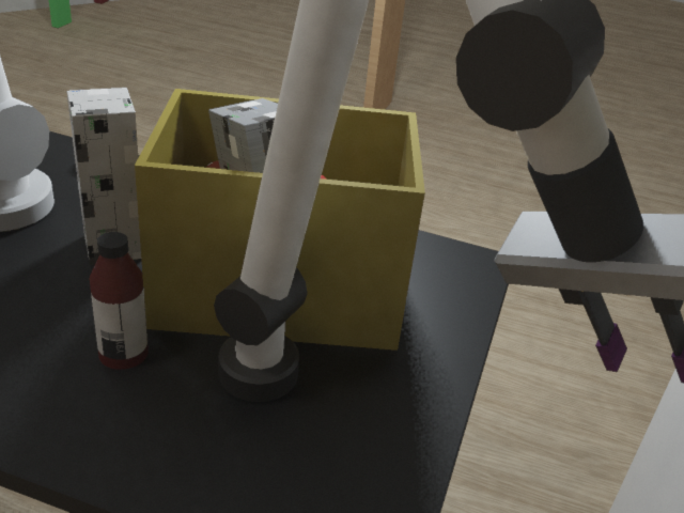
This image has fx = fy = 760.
I want to know how far the box at (x=106, y=165) is from the camera.
(1) 93.0 centimetres
(2) 59.6 centimetres
(3) 145.2 centimetres
Answer:
(1) 93.0 centimetres
Work out how far the bottle at (x=119, y=304) is from the camera's viewpoint.
(1) 144.5 centimetres
(2) 80.2 centimetres
Answer:
(2) 80.2 centimetres
How far does the camera sit from pixel (x=264, y=364)?
(1) 46.0 centimetres
(2) 82.2 centimetres
(3) 146.8 centimetres
Answer:
(2) 82.2 centimetres
Tell me if pixel (x=168, y=97) is farther away than pixel (x=643, y=283).
(1) No
(2) Yes
Answer:
(2) Yes
Next, the distance between the box at (x=106, y=165) and pixel (x=168, y=97).
(1) 335.3 centimetres
(2) 201.8 centimetres
Answer:
(2) 201.8 centimetres
Estimate how far from the lens pixel (x=4, y=500) is.
(1) 253.6 centimetres
(2) 139.6 centimetres
(3) 76.9 centimetres
Answer:
(2) 139.6 centimetres
